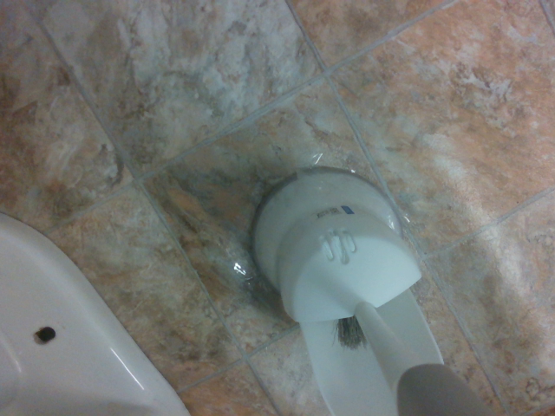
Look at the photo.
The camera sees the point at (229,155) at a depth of 48.2 centimetres.
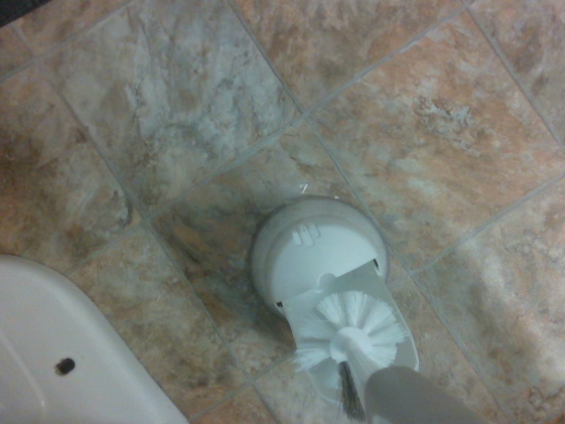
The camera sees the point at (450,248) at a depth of 62.1 centimetres.
